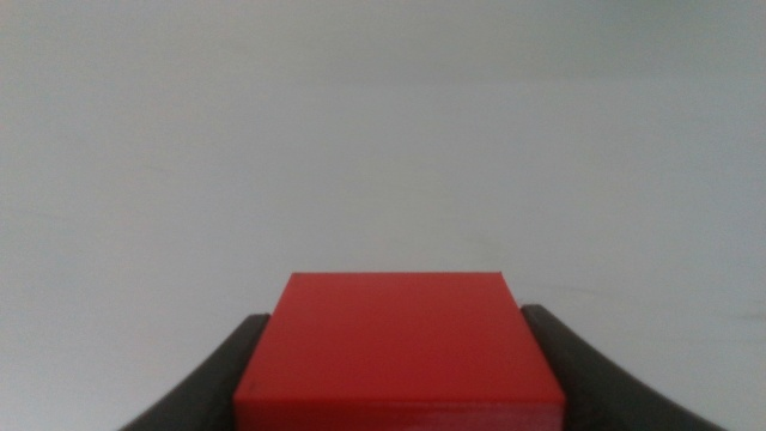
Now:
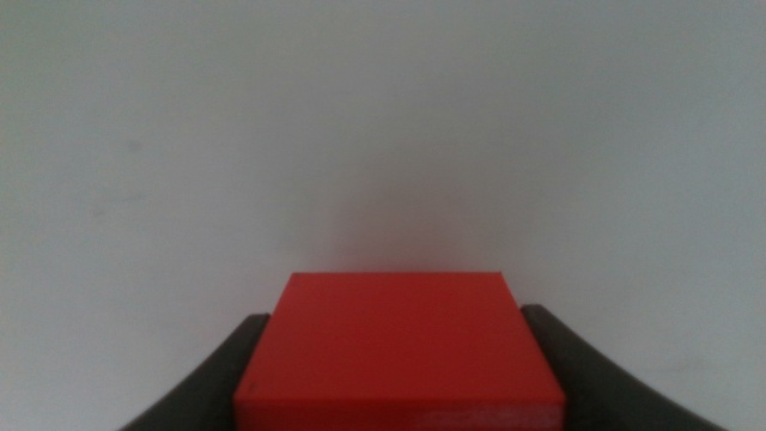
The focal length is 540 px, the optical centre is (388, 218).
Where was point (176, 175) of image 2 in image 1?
[709, 86]
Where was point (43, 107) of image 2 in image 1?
[637, 36]
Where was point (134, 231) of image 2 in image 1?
[673, 122]
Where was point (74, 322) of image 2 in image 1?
[615, 182]
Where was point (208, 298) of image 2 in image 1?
[708, 171]
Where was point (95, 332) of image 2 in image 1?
[627, 190]
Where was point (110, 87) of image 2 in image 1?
[683, 26]
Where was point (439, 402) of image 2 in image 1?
moved
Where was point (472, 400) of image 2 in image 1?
on the gripper
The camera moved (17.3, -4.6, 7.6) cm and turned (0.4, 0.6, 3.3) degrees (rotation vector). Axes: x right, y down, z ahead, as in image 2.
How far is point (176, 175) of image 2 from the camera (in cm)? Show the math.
Same point in image 1: (709, 86)
Lens distortion: small
With the camera's turn undone = (709, 86) rotated by (-0.4, -0.6, -3.3) degrees = (693, 73)
Disparity in x = 693 - 176 = 517 px
Pixels from centre = 693 - 388 = 305 px
Depth = (focal length * move right - pixels from centre * move ahead) / disparity = (540 * 17.3 - 305 * 7.6) / 517 = (9342 - 2318) / 517 = 7024 / 517 = 13.6 cm
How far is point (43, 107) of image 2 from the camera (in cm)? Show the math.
Same point in image 1: (637, 36)
Lens distortion: small
With the camera's turn undone = (637, 36) rotated by (-0.4, -0.6, -3.3) degrees = (619, 27)
Disparity in x = 619 - 43 = 576 px
Pixels from centre = 619 - 388 = 231 px
Depth = (focal length * move right - pixels from centre * move ahead) / disparity = (540 * 17.3 - 231 * 7.6) / 576 = (9342 - 1755.6) / 576 = 7586.4 / 576 = 13.2 cm
